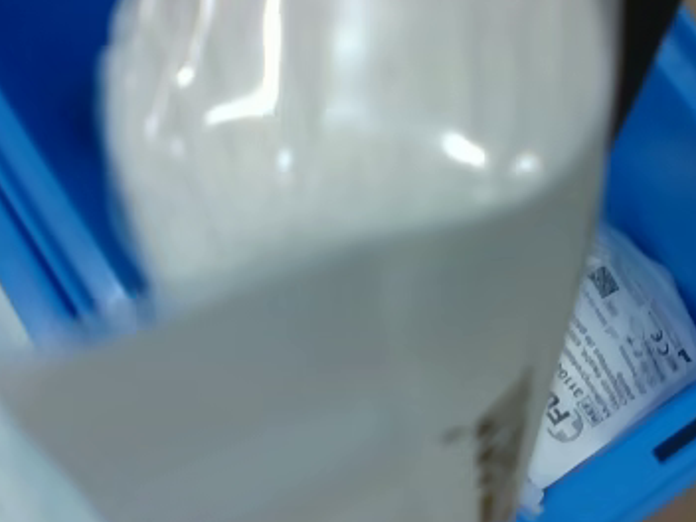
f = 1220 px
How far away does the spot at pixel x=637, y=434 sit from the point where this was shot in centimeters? Approximately 31.1 cm.
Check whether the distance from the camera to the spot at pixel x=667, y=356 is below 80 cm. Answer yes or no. yes
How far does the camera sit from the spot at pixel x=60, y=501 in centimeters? Somewhere near 36.6 cm.
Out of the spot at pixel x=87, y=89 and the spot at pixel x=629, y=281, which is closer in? That's the spot at pixel x=629, y=281.
